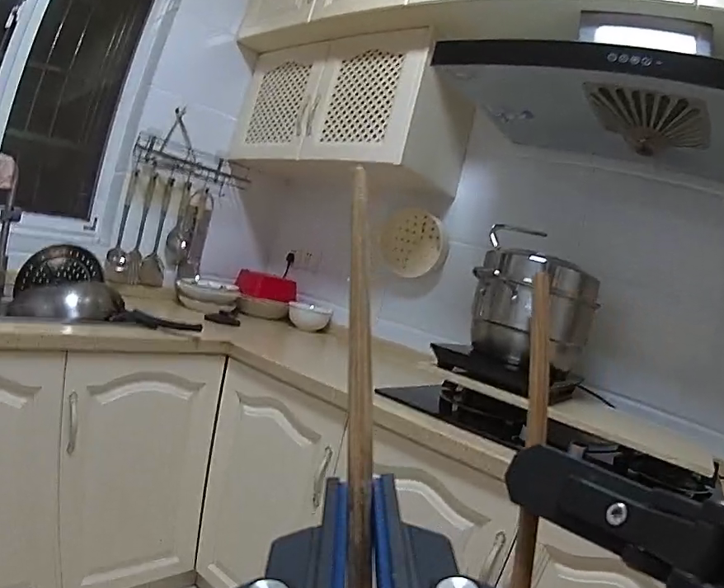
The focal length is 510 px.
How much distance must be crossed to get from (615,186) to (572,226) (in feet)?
0.562

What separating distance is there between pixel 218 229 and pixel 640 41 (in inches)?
58.26

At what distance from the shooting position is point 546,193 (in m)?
1.380

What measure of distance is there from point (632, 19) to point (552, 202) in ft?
1.946

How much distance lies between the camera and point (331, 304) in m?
1.805

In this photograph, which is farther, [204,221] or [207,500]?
[204,221]

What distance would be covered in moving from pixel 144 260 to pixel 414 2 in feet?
3.764

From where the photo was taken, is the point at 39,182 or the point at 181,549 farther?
the point at 39,182

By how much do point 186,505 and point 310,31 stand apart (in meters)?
1.477

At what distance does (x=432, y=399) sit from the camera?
3.577 ft

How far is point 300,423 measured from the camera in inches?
42.07

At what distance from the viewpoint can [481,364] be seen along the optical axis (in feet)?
3.267

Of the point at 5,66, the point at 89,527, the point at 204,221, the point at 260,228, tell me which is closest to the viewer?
the point at 89,527

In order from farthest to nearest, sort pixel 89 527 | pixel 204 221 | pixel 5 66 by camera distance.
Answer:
pixel 204 221 > pixel 5 66 > pixel 89 527

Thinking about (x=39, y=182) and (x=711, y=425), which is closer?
(x=711, y=425)

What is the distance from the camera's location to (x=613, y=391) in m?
1.206

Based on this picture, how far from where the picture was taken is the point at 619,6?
0.900 metres

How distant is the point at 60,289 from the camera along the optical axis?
104.7 cm

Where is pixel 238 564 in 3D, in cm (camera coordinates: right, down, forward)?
(-32.4, 69.4, 115.8)

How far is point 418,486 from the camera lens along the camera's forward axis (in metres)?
0.881

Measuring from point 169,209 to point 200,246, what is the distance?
0.193 m

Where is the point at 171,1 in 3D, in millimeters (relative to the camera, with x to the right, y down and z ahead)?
(-643, -1041, 1468)

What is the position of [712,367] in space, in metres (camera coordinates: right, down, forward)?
(0.885, 0.152, 1.054)
